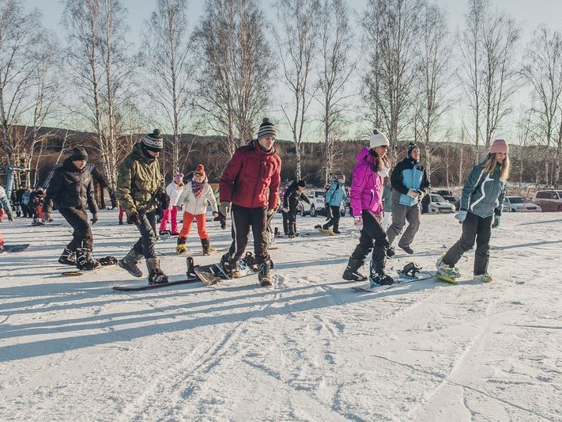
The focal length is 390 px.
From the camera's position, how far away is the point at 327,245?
8.56 m

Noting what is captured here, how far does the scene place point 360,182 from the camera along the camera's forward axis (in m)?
4.71

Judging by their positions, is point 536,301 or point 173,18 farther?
point 173,18

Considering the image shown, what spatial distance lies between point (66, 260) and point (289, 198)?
561cm

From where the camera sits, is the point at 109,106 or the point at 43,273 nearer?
the point at 43,273

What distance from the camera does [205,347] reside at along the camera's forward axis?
297 centimetres

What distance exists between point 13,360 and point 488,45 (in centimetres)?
2919

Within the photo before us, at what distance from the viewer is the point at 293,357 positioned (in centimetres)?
279

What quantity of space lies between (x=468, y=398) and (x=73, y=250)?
5504 millimetres

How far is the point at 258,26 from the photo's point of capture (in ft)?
69.3

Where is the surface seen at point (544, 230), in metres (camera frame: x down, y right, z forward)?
(0.54, 7.43, 11.09)

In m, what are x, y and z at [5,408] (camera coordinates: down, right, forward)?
(1.08, -1.51, 2.11)

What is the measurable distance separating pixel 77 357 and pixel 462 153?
3682 cm

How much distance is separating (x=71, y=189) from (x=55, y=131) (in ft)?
113

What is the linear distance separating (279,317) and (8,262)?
17.8ft

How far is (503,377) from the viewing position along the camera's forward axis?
2463 millimetres

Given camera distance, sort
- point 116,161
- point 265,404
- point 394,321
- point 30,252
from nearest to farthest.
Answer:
1. point 265,404
2. point 394,321
3. point 30,252
4. point 116,161

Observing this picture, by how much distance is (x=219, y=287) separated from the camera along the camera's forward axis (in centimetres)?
481

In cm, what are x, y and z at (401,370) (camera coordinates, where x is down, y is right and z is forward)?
(105, 80, 258)

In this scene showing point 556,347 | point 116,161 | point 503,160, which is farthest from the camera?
point 116,161

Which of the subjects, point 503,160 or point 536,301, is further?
point 503,160

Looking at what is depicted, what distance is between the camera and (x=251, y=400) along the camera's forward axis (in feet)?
7.21

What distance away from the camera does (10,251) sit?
7617mm
